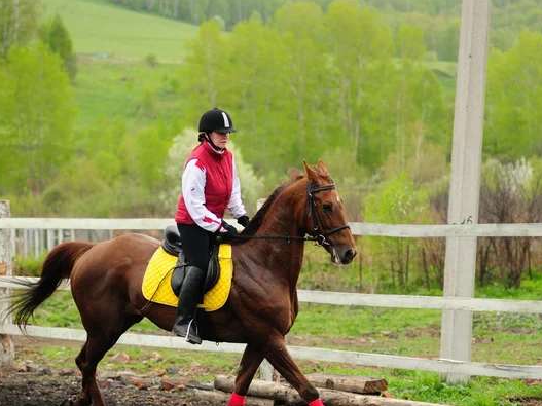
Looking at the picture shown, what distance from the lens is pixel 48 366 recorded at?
9160mm

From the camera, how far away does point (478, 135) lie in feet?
25.1

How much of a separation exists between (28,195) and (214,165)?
39.0 m

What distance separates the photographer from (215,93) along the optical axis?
179ft

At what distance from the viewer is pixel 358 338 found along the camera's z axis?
1172 cm

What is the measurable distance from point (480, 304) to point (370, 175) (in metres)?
50.2

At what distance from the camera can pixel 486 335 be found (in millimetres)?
11586

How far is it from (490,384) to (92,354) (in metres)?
4.05

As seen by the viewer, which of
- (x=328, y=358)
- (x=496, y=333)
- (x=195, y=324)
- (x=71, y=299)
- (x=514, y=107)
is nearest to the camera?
(x=195, y=324)

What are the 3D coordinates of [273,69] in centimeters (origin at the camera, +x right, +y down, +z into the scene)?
(15, -977, 5465)

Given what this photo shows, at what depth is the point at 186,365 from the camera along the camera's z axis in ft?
30.9

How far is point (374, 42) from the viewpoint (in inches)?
2214

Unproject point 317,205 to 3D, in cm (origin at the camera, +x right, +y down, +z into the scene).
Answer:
(36, 2, 579)

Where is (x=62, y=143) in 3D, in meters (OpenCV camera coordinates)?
(-15.28, -4.37, 54.68)

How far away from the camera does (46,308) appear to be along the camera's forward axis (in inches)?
554

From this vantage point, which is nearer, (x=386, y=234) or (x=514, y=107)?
(x=386, y=234)

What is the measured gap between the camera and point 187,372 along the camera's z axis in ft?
29.4

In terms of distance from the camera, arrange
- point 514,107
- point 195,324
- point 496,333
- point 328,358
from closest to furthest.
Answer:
point 195,324 → point 328,358 → point 496,333 → point 514,107

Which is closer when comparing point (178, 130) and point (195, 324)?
point (195, 324)

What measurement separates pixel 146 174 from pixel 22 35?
19.7m

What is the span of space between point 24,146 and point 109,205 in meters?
17.8

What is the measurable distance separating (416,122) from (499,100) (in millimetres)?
6673

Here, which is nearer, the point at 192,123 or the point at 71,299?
the point at 71,299
